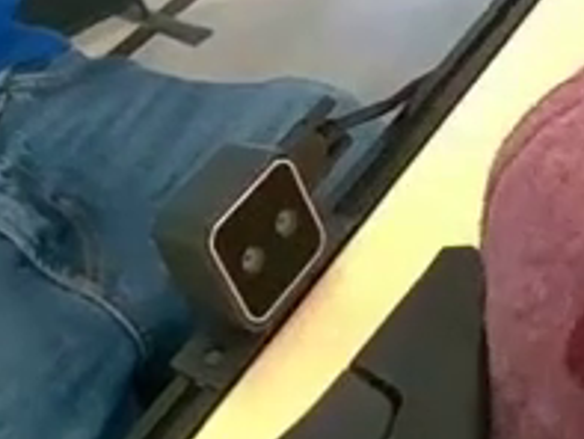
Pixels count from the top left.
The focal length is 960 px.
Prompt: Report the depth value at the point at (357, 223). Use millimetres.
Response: I'd say 366 millimetres.

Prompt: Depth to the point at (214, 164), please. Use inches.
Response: Somewhere near 13 inches.

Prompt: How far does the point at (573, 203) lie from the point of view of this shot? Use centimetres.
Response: I'd say 8 centimetres.

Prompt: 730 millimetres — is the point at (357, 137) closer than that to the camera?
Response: Yes

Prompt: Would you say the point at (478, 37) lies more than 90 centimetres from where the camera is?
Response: No

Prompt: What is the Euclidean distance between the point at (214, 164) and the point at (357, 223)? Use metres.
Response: Somewhere around 0.06 metres.

